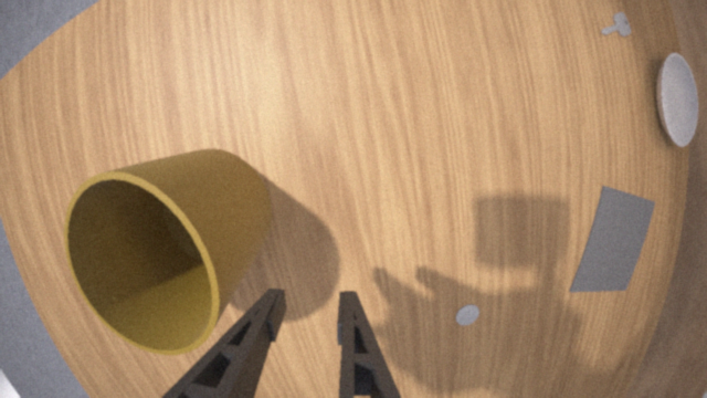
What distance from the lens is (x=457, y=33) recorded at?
0.18 m

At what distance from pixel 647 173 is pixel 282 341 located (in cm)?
38.7

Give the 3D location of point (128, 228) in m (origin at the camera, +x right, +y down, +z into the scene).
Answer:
(-0.138, 0.018, 0.153)

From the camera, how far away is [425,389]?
25.1 centimetres

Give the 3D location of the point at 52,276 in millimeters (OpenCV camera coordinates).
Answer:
(-325, 84, 210)

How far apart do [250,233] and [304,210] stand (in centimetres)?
5.7

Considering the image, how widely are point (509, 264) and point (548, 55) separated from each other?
16.8cm

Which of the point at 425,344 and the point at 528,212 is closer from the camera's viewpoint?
the point at 528,212

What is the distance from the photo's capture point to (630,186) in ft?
0.70

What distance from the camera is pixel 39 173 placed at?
185 mm

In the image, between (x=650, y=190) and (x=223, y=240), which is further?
(x=650, y=190)

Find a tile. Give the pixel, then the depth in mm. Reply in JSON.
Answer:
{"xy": [613, 242], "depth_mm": 223}

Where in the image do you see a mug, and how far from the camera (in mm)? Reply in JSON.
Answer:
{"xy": [157, 253], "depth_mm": 176}

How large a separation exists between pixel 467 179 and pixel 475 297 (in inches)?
3.88

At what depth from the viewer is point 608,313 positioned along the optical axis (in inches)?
9.76

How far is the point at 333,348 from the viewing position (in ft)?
0.77

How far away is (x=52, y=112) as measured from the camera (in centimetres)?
17.4

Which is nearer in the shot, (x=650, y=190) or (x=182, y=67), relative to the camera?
(x=182, y=67)

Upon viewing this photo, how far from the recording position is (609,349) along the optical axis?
265mm

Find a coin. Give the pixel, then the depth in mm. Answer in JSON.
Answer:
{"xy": [467, 314], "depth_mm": 229}

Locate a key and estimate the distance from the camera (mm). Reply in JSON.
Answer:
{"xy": [618, 25], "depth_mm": 174}

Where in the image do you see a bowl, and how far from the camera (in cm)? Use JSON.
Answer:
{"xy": [677, 100], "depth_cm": 18.9}
